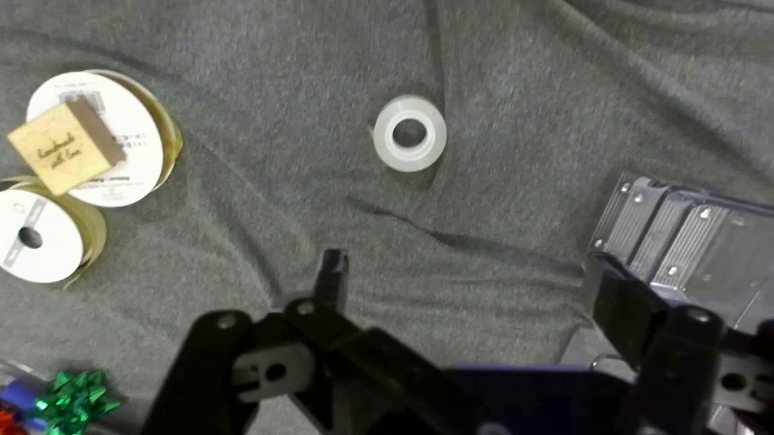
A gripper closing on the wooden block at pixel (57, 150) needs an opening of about 65 mm.
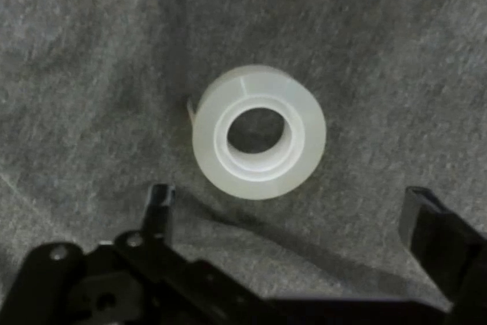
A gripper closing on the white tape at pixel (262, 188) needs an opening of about 56 mm.
